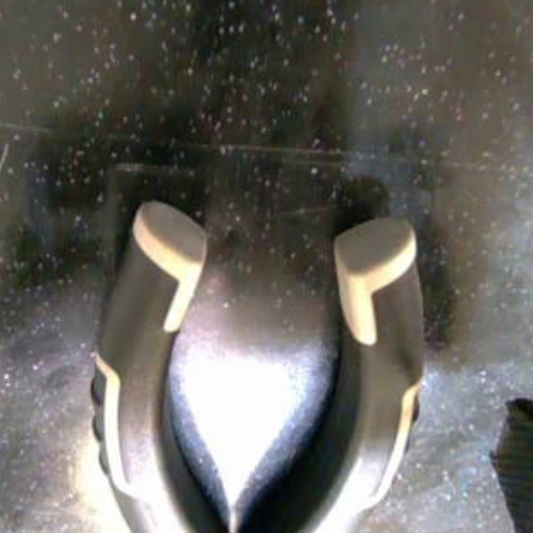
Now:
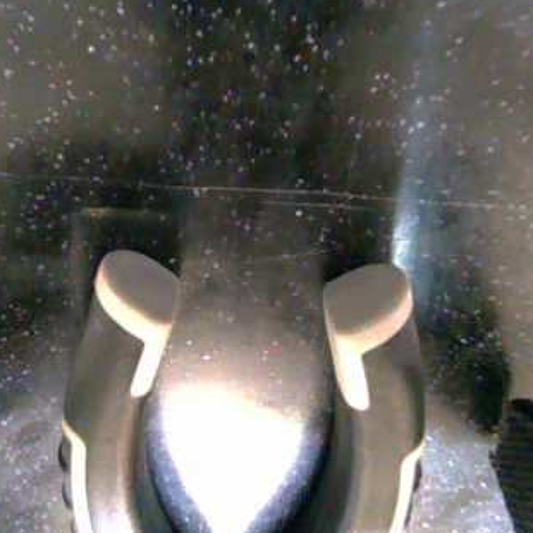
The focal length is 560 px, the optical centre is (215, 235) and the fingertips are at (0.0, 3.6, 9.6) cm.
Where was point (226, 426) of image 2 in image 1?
[241, 371]
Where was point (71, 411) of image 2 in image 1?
[106, 348]
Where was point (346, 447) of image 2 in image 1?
[352, 385]
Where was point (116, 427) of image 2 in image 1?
[148, 360]
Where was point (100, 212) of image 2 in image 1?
[135, 167]
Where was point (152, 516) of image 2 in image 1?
[171, 455]
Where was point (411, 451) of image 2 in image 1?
[411, 385]
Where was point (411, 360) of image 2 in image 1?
[413, 302]
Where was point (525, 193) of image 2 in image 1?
[515, 155]
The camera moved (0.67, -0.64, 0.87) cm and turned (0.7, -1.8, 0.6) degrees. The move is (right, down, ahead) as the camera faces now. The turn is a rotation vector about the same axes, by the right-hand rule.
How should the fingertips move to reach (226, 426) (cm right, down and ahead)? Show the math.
Match in image 1: (241, 371)
Lens distortion: small
With the camera's turn undone = (241, 371) rotated by (-0.7, 1.8, -0.6) degrees = (260, 378)
Parallax in y = 378 - 426 = -48 px
Pixels from centre = 378 - 235 = 143 px
Depth = (focal length × move down - pixels from centre × move ahead) / parallax = (560 × (-0.64) - 143 × 0.87) / (-48) = (-358.4 - 124.41) / (-48) = -482.81 / (-48) = 10.1 cm
Right of the camera = (x - centre x) × depth / focal length = (226 - 215) × 10.1 / 560 = 0.2 cm
Down from the camera = (y - centre y) × depth / focal length = (426 - 235) × 10.1 / 560 = 3.4 cm
From the fingertips = (right, down, depth) - fingertips = (0.2, 3.4, 10.1) - (0.0, 3.6, 9.6) = (0.2, -0.2, 0.5) cm
Would the fingertips close on that exact spot? yes
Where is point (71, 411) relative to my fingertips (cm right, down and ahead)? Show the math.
Match in image 1: (106, 348)
Lens distortion: small
With the camera's turn undone = (106, 348) rotated by (-0.7, 1.8, -0.6) degrees = (125, 356)
Parallax in y = 356 - 411 = -55 px
Pixels from centre = 356 - 235 = 121 px
Depth = (focal length × move down - pixels from centre × move ahead) / parallax = (560 × (-0.64) - 121 × 0.87) / (-55) = (-358.4 - 105.27) / (-55) = -463.67 / (-55) = 8.4 cm
Right of the camera = (x - centre x) × depth / focal length = (71 - 215) × 8.4 / 560 = -2.2 cm
Down from the camera = (y - centre y) × depth / focal length = (411 - 235) × 8.4 / 560 = 2.6 cm
From the fingertips = (right, down, depth) - fingertips = (-2.2, 2.6, 8.4) - (0.0, 3.6, 9.6) = (-2.2, -1.0, -1.2) cm
Would the fingertips close on that exact spot? maybe
